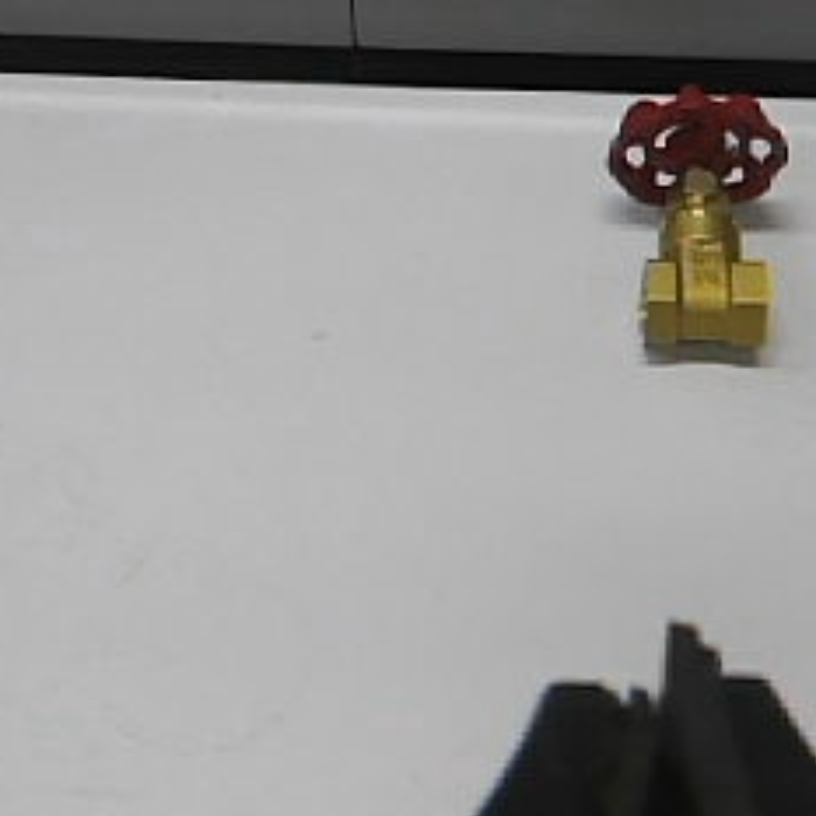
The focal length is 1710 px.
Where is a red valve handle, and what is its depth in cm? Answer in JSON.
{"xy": [723, 134], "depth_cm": 49.3}
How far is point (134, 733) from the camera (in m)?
0.387
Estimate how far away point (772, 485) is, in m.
0.450
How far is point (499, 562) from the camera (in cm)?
42.7
